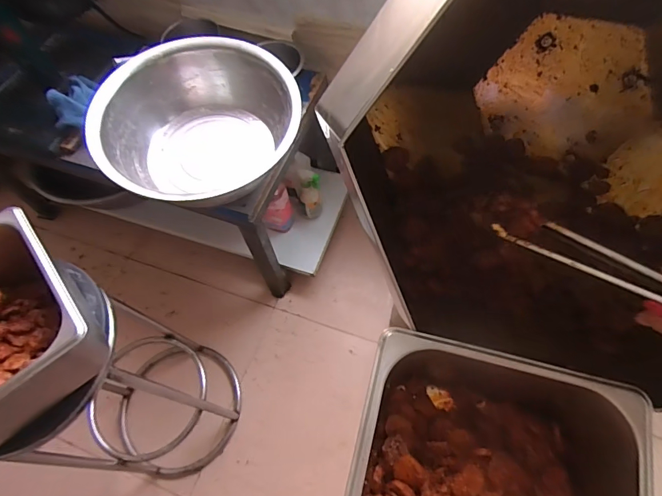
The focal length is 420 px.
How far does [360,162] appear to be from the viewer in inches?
25.23

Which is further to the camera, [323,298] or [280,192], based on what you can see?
[323,298]

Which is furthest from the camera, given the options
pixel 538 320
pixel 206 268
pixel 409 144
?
pixel 206 268

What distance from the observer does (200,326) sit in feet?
4.54

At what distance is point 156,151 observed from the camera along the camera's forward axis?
102.4cm

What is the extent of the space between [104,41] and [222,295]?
839mm

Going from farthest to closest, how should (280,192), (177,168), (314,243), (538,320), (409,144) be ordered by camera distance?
(314,243) → (280,192) → (177,168) → (409,144) → (538,320)

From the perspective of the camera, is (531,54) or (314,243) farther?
(314,243)

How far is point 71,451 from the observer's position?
1334 mm

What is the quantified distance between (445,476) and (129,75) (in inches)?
40.36

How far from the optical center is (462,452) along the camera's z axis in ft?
1.56

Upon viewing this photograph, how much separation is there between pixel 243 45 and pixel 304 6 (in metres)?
0.23

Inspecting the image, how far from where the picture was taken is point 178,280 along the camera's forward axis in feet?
4.94

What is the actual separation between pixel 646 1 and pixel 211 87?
33.44 inches

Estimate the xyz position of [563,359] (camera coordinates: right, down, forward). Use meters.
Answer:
(0.309, 0.148, 0.561)

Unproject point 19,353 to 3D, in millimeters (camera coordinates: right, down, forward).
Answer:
(-448, 152, 609)

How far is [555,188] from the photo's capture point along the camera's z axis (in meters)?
0.67

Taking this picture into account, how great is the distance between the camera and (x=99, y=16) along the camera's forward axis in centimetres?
115.4

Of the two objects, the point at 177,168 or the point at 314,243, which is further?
the point at 314,243

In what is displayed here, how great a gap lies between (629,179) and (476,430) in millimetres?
431

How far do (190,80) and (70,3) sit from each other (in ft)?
1.19

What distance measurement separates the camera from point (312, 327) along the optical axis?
1386 millimetres

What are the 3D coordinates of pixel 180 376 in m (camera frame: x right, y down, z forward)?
(-0.492, 0.419, 1.384)
